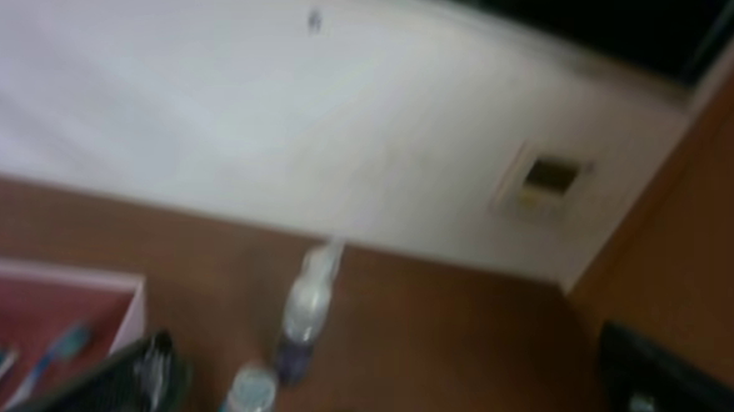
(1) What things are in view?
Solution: A bottle with a white top, another rounded item near it, an open box with things inside, a wall fixture and dark gripper parts are in view.
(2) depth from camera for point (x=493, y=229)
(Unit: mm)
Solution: 693 mm.
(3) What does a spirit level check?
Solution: Whether a surface is level or plumb
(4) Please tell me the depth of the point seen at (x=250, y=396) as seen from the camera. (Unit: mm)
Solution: 267 mm.
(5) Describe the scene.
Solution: A blurry view shows a brown surface against a pale wall, with a clear bottle with a white top standing near the middle. A box with a red inside holding a light blue item sits at the left, and a small pale fixture with a dark panel is on the wall at the right. Dark gripper parts show at the lower edges.
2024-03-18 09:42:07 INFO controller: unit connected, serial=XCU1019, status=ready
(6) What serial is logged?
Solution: The logged serial is XCU1019.
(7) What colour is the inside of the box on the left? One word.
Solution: Red
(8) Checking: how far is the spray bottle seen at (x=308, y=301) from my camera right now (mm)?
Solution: 403 mm.
